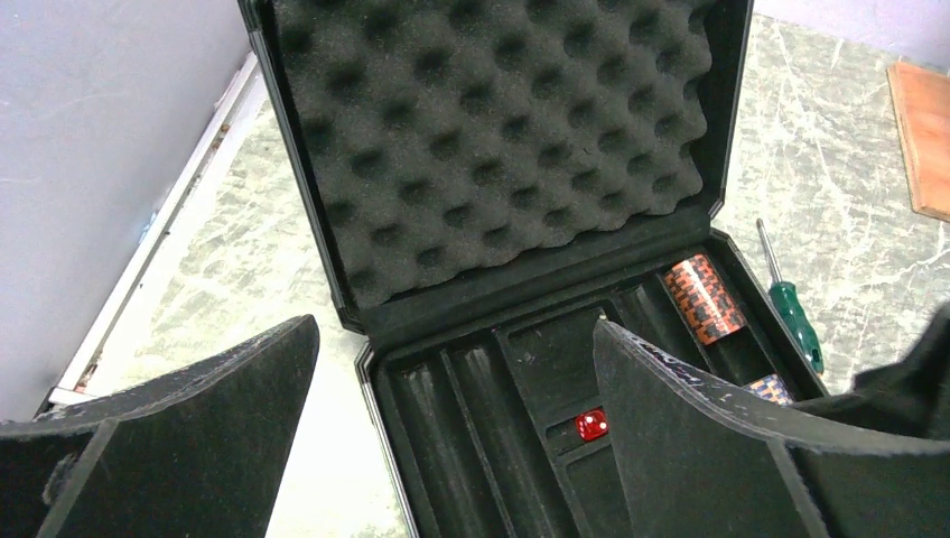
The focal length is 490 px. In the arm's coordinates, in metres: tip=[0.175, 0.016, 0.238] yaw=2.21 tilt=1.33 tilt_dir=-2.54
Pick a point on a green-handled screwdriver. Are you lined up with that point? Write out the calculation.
Green-handled screwdriver: at (783, 294)
Spot straight below the gripper: (415, 424)
Offset right in the image: about 0.321 m
Offset up in the image: about 0.120 m
Image right, in the arm's axes = (cos(yaw), sin(yaw)) = (cos(2.21), sin(2.21)) = (-0.597, 0.803)
Image up, in the arm's axes = (-sin(yaw), cos(yaw)) = (-0.803, -0.597)
Move = offset right * image right + offset up * image up = 0.321 * (-0.597, 0.803) + 0.120 * (-0.803, -0.597) = (-0.288, 0.186) m
Target = tip + move = (0.175, 0.016) + (-0.288, 0.186) = (-0.113, 0.202) m
Length of the move = sqrt((-0.288)^2 + 0.186^2) = 0.343 m
Lined up (within 0.02 m)? 0.343 >= 0.02, so no
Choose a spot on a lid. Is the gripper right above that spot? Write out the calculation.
Lid: at (505, 128)
Spot straight below the gripper: (415, 424)
Offset right in the image: about 0.043 m
Offset up in the image: about 0.175 m
Image right, in the arm's axes = (cos(yaw), sin(yaw)) = (cos(2.21), sin(2.21)) = (-0.597, 0.803)
Image up, in the arm's axes = (-sin(yaw), cos(yaw)) = (-0.803, -0.597)
Move = offset right * image right + offset up * image up = 0.043 * (-0.597, 0.803) + 0.175 * (-0.803, -0.597) = (-0.166, -0.070) m
Target = tip + move = (0.175, 0.016) + (-0.166, -0.070) = (0.009, -0.054) m
Length of the move = sqrt((-0.166)^2 + (-0.070)^2) = 0.180 m
Lined up (within 0.02 m)? 0.180 >= 0.02, so no
